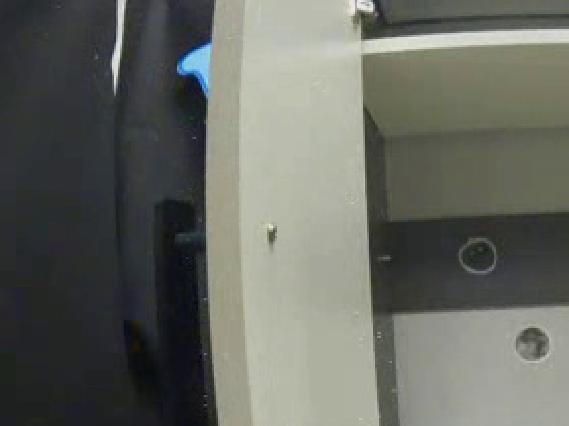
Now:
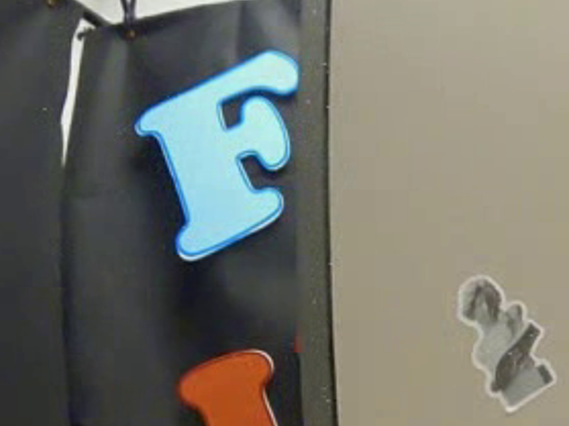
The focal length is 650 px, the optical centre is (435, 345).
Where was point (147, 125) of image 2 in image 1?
[188, 67]
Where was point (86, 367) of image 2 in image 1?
[136, 274]
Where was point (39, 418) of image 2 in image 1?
[95, 316]
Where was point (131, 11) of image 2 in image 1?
out of view
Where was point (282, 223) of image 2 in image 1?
hidden
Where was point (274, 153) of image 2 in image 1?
hidden
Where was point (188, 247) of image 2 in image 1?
hidden
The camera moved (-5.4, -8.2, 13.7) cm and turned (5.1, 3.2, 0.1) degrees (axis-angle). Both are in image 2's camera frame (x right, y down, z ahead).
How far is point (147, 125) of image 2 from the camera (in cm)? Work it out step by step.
Match in image 1: (188, 67)
Lens distortion: too large to triangulate
Depth: about 89.0 cm
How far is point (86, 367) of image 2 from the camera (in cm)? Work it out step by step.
Match in image 1: (136, 274)
Lens distortion: too large to triangulate
Depth: about 84.9 cm
